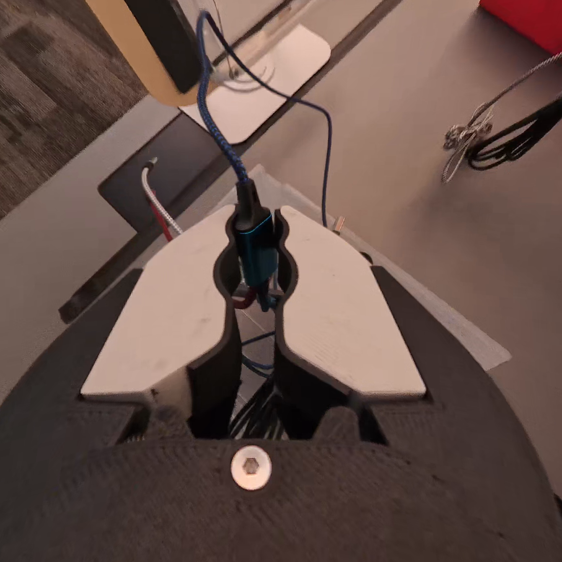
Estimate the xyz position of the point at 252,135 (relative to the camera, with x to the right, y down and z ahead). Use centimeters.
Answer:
(-4.2, -20.9, 44.8)

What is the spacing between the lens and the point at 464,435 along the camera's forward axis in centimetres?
6.4

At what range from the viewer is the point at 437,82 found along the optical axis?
0.454 meters

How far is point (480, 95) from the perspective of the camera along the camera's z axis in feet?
1.476

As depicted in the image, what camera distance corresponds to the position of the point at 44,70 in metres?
1.292

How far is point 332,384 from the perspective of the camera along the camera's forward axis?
0.069m

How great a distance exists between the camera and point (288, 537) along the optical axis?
0.049 m

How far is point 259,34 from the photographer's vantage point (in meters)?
0.308

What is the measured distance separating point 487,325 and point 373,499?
0.415 metres

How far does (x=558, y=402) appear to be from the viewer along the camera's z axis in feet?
1.291

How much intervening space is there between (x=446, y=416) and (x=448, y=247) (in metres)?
0.399

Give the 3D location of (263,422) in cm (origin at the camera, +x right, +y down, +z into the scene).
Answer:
(-2.0, 13.4, 35.8)

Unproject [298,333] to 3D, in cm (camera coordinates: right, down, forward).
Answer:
(0.3, 1.1, 7.8)

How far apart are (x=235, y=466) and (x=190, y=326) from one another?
0.032m

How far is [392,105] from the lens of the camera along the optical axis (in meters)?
0.450
